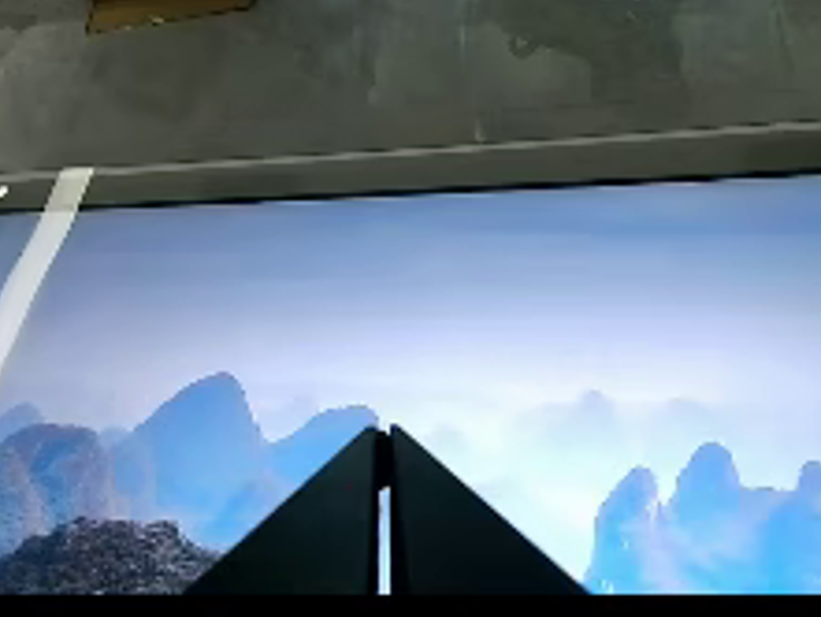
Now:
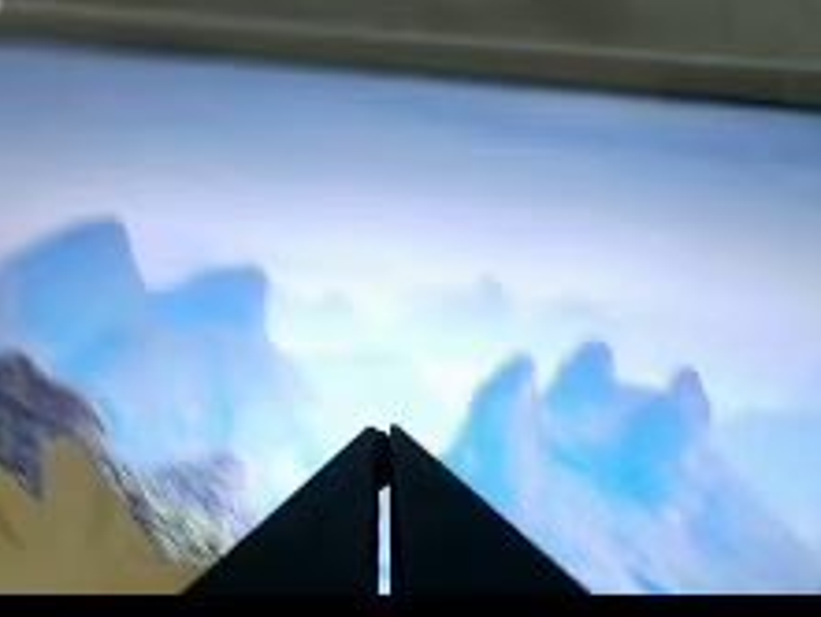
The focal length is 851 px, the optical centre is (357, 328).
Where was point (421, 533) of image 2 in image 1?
on the gripper
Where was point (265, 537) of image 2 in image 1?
on the gripper
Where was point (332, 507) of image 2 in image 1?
on the gripper
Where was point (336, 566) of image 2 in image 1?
on the gripper
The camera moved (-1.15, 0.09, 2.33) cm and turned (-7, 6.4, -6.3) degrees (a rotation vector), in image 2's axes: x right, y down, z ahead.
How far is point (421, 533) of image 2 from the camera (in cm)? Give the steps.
Match in image 1: it moves with the camera, so can't triangulate
Depth ≈ 12.1 cm
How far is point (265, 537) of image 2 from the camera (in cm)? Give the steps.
Match in image 1: it moves with the camera, so can't triangulate
Depth ≈ 11.7 cm
